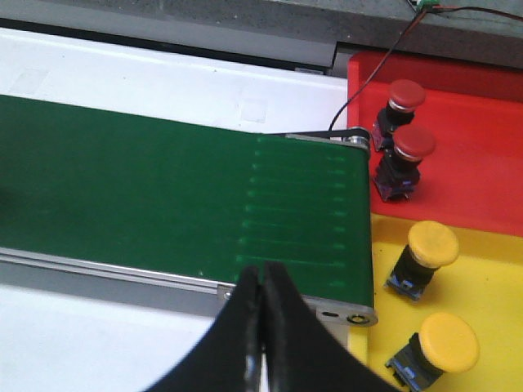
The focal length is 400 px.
If each object's y is its pixel distance from the top edge of the image, which is nearer zero, the yellow button @ (449, 342) or the red button @ (407, 94)?
[A] the red button
[B] the yellow button

[A] the red button

If a point cloud filter discards everything beyond a cutoff distance, which of the yellow button @ (449, 342) or the red button @ (407, 94) could survive while the other is cut?
[A] the red button
[B] the yellow button

[B] the yellow button

Which side edge, right or left, would the yellow plastic tray @ (480, 287) leave the frame through if it took the shortest horizontal path out?
[A] left
[B] right

[B] right

If this photo were rotated 90 degrees clockwise, would the yellow plastic tray @ (480, 287) end up nearer the bottom or top?
[A] top
[B] bottom

[B] bottom

